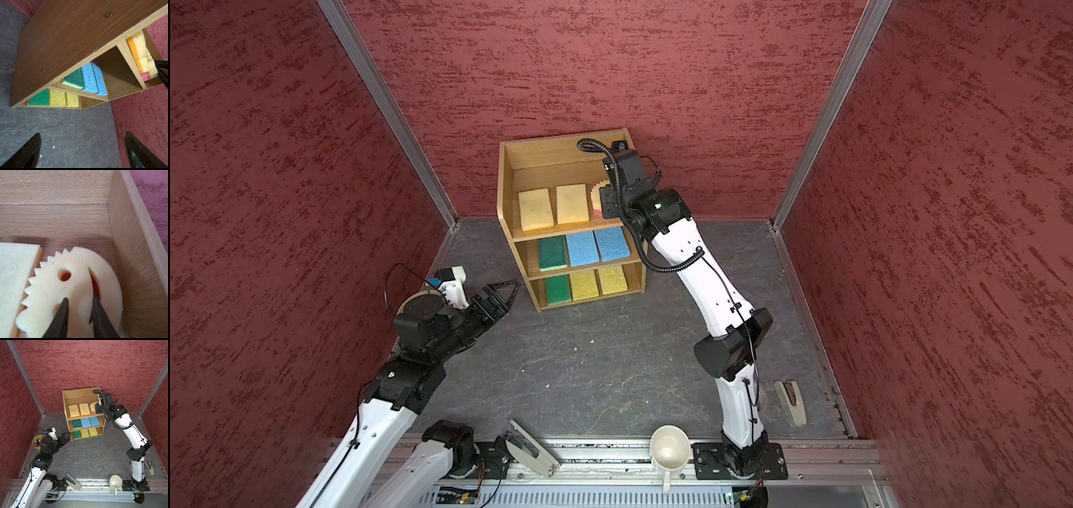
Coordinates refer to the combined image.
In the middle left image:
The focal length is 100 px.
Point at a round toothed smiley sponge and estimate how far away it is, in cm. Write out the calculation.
Location: (55, 283)
Edge pixels: (25, 292), (121, 292)
Apparent span = 121 - 25 = 96 px
True span ≈ 9.7 cm
Depth = focal length * true span / apparent span = 100 * 9.7 / 96 = 10.1 cm
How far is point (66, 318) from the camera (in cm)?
8.1
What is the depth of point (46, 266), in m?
0.114
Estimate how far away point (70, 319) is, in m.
0.087
